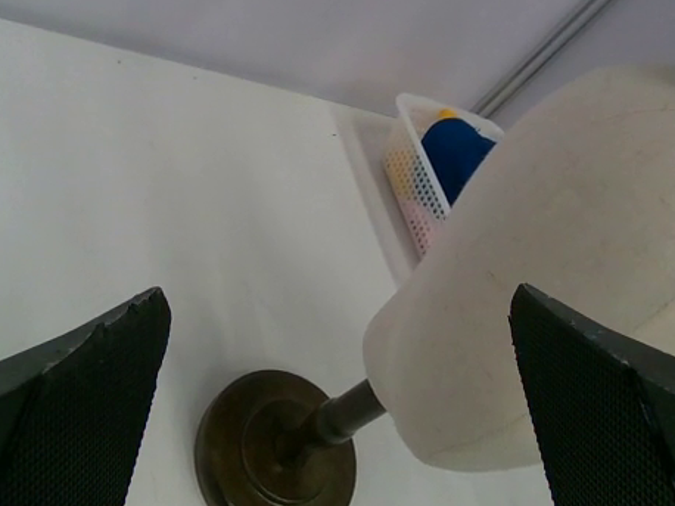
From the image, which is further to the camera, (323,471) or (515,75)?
(515,75)

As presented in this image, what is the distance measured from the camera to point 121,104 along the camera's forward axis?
656mm

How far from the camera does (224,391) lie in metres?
0.520

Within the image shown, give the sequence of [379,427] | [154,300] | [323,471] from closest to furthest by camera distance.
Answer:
[154,300], [323,471], [379,427]

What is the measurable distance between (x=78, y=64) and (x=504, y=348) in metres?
0.602

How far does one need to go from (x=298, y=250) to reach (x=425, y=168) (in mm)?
212

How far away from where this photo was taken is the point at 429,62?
3.090 feet

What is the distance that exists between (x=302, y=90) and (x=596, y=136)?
701 millimetres

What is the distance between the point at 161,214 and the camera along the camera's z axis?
60.5 cm

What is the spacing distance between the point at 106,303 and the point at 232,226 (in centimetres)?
17.6

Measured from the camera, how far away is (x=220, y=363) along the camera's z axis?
552 millimetres

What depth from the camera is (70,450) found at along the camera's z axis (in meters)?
0.097

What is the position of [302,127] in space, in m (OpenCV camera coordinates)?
(-0.050, -0.183, 0.833)

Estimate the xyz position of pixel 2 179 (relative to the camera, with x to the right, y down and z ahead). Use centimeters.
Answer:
(-30.7, -6.8, 52.4)

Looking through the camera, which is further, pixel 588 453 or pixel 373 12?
pixel 373 12

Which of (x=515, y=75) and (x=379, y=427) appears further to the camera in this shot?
(x=515, y=75)

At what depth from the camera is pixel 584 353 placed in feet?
0.340

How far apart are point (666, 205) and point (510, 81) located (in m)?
0.892

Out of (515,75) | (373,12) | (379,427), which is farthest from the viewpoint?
(515,75)

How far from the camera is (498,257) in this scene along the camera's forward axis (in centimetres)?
26.0

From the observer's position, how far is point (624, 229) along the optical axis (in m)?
0.232

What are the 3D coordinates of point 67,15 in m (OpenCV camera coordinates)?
(-0.314, -0.276, 0.655)

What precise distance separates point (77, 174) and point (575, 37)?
0.829 meters
